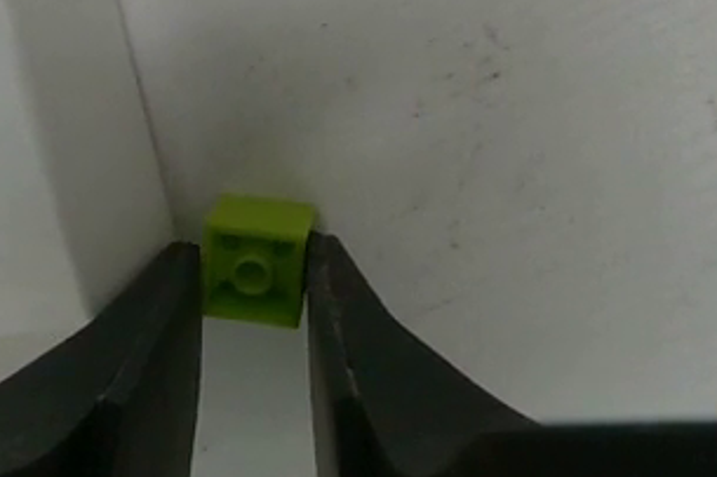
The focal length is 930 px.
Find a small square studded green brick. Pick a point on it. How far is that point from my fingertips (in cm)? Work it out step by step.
Where the fingertips would meet: at (254, 258), depth ≈ 14.9 cm
Small square studded green brick: at (255, 254), depth ≈ 14.3 cm
Ahead = object depth - fingertip depth = 14.3 - 14.9 = -0.6 cm
Right of the fingertips ≈ 0.0 cm
Down from the fingertips ≈ -0.1 cm
Straight-line distance = √(ahead² + right² + down²) = √((-0.6)² + 0.0² + (-0.1)²) = 0.6 cm
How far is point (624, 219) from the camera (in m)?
0.143
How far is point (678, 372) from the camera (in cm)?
14.9
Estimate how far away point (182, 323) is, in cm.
12.2
